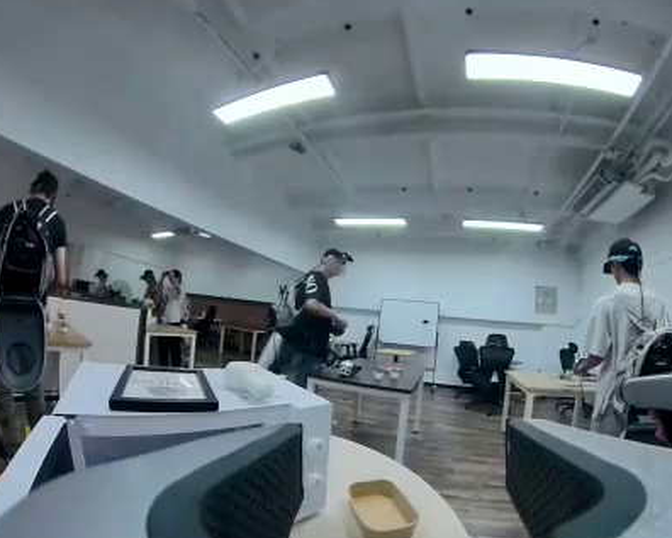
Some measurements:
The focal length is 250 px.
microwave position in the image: [201, 418]
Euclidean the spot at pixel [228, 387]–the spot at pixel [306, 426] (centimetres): 17
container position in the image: [380, 511]
